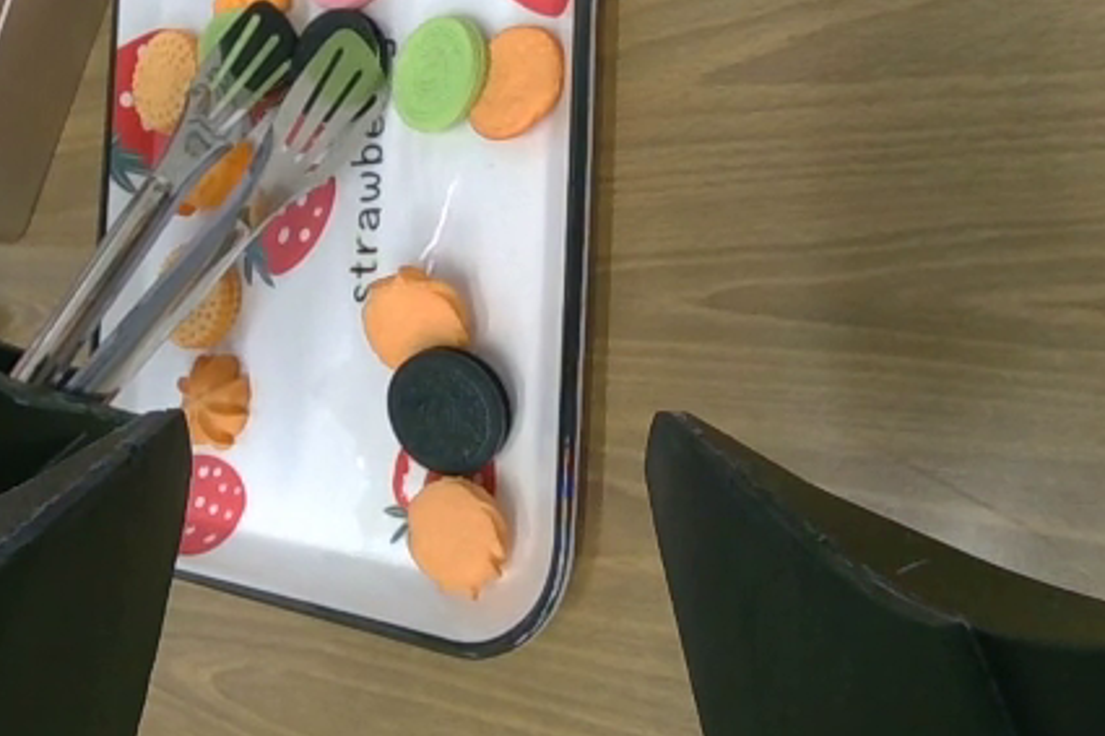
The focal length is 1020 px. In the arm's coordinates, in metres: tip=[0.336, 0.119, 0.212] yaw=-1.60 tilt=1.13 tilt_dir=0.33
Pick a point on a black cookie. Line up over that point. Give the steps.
Black cookie: at (445, 399)
Spot straight below the gripper: (817, 389)
Error right in the image ≈ -0.120 m
Error up in the image ≈ -0.002 m
Image right, in the arm's axes = (cos(yaw), sin(yaw)) = (cos(-1.60), sin(-1.60)) = (-0.029, -1.000)
Image up, in the arm's axes = (-sin(yaw), cos(yaw)) = (1.000, -0.029)
Move = error right × image right + error up × image up = -0.120 × (-0.029, -1.000) + (-0.002) × (1.000, -0.029) = (0.001, 0.120) m
New position = tip + move = (0.336, 0.119) + (0.001, 0.120) = (0.337, 0.239) m
Distance to move = √(0.001² + 0.120²) = 0.120 m
Lined up before moving (within 0.02 m)? 0.120 ≥ 0.02, so no
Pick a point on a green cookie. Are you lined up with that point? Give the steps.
Green cookie: at (440, 71)
Spot straight below the gripper: (817, 389)
Error right in the image ≈ -0.126 m
Error up in the image ≈ 0.120 m
Image right, in the arm's axes = (cos(yaw), sin(yaw)) = (cos(-1.60), sin(-1.60)) = (-0.029, -1.000)
Image up, in the arm's axes = (-sin(yaw), cos(yaw)) = (1.000, -0.029)
Move = error right × image right + error up × image up = -0.126 × (-0.029, -1.000) + 0.120 × (1.000, -0.029) = (0.124, 0.123) m
New position = tip + move = (0.336, 0.119) + (0.124, 0.123) = (0.460, 0.242) m
Distance to move = √(0.124² + 0.123²) = 0.175 m
Lined up (within 0.02 m)? 0.175 ≥ 0.02, so no
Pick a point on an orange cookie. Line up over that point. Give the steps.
Orange cookie: at (526, 58)
Spot straight below the gripper: (817, 389)
Error right in the image ≈ -0.089 m
Error up in the image ≈ 0.118 m
Image right, in the arm's axes = (cos(yaw), sin(yaw)) = (cos(-1.60), sin(-1.60)) = (-0.029, -1.000)
Image up, in the arm's axes = (-sin(yaw), cos(yaw)) = (1.000, -0.029)
Move = error right × image right + error up × image up = -0.089 × (-0.029, -1.000) + 0.118 × (1.000, -0.029) = (0.121, 0.086) m
New position = tip + move = (0.336, 0.119) + (0.121, 0.086) = (0.457, 0.205) m
Distance to move = √(0.121² + 0.086²) = 0.148 m
Lined up before moving (within 0.02 m)? 0.148 ≥ 0.02, so no
